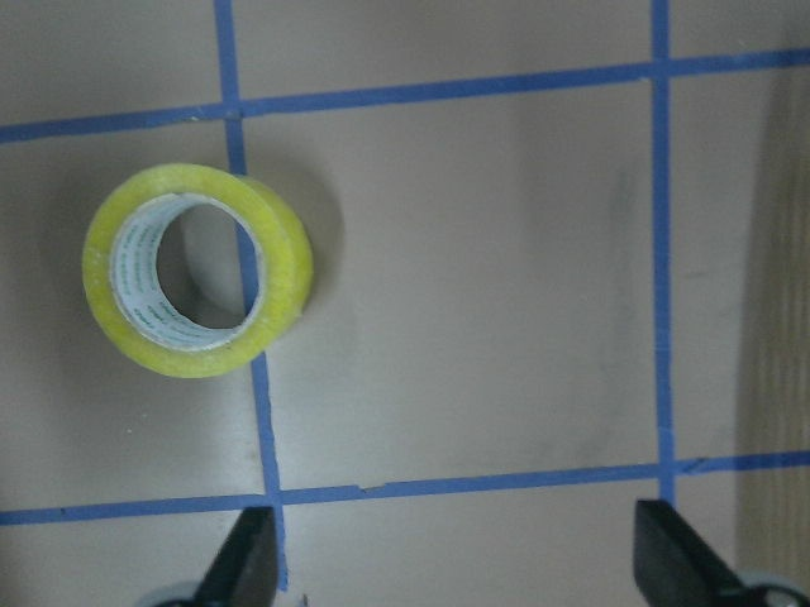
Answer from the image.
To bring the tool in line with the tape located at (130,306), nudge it left.
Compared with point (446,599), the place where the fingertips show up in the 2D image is higher.
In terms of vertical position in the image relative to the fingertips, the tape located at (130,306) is further up.
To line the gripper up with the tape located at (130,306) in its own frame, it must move 4.1 centimetres up.
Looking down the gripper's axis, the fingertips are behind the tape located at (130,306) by 15.3 centimetres.
